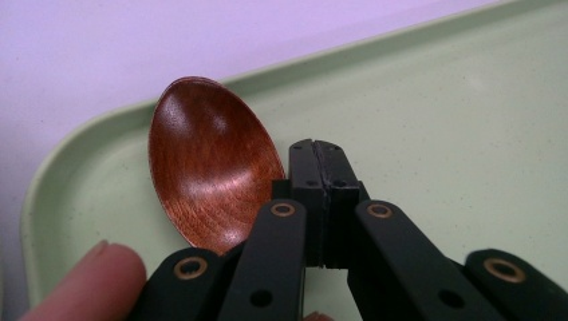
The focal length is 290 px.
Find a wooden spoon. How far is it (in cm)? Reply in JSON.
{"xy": [216, 166], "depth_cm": 10.5}
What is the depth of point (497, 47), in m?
0.156
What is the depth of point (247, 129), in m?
0.108
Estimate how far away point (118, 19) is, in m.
0.143
